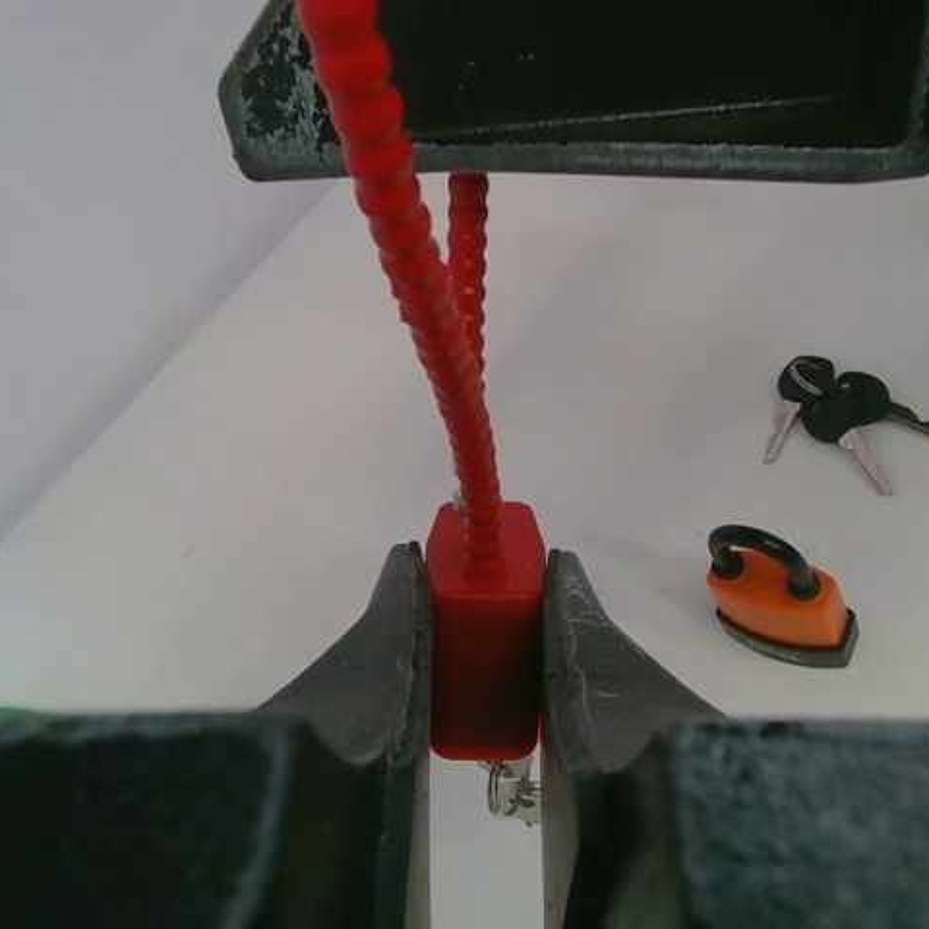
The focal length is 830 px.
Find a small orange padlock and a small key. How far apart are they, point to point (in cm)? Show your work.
Small orange padlock: pixel (780, 610), depth ~ 27.1 cm
Small key: pixel (809, 372), depth ~ 35.5 cm
Offset across the image ~ 9.6 cm
Depth offset = 35.5 - 27.1 = 8.4 cm
Distance = sqrt(offset across the image**2 + depth offset**2) = sqrt(9.6**2 + 8.4**2) = 12.8 cm
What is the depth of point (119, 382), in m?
0.60
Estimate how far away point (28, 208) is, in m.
0.53
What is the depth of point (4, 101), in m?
0.51
